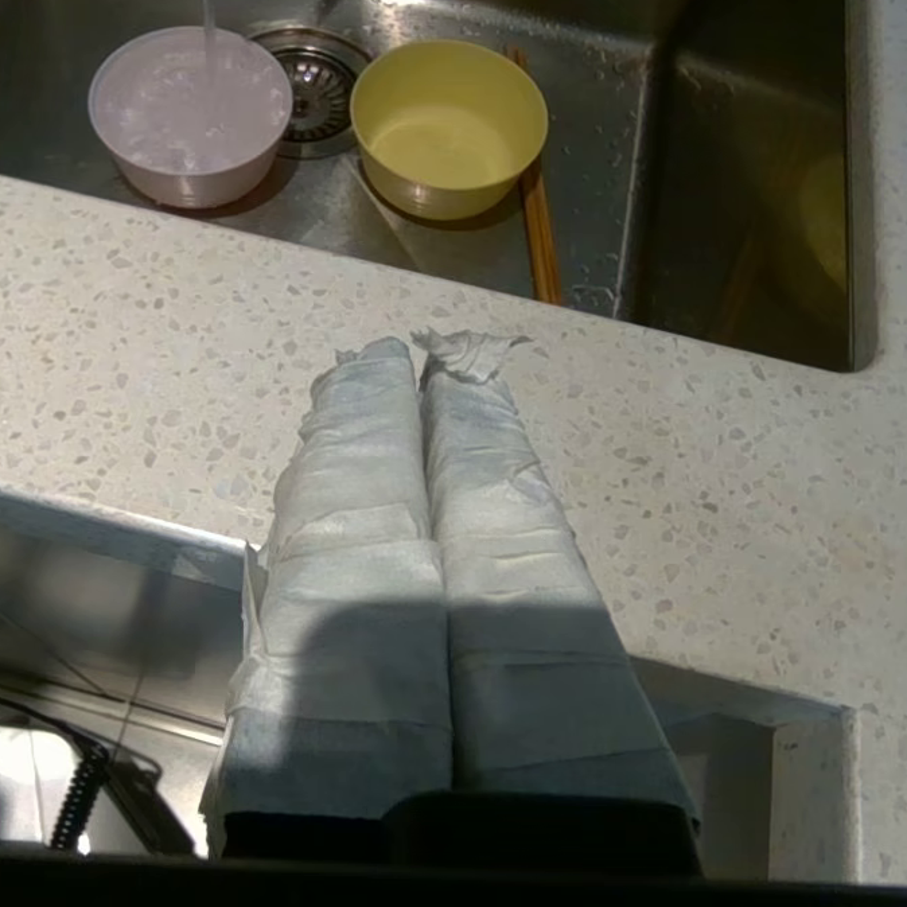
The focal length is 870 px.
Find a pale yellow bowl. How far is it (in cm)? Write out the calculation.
Location: (447, 105)
Edge pixels: (361, 150), (544, 103)
Apparent size = sqrt((544 - 361)**2 + (150 - 103)**2) = 189 px
Physical size ~ 11.7 cm
Depth = focal length * physical size / apparent size = 870 * 11.7 / 189 = 53.9 cm
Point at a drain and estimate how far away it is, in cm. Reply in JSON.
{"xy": [320, 62], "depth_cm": 59.7}
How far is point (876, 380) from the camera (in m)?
0.245
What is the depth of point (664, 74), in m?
0.581
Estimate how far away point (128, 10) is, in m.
0.614
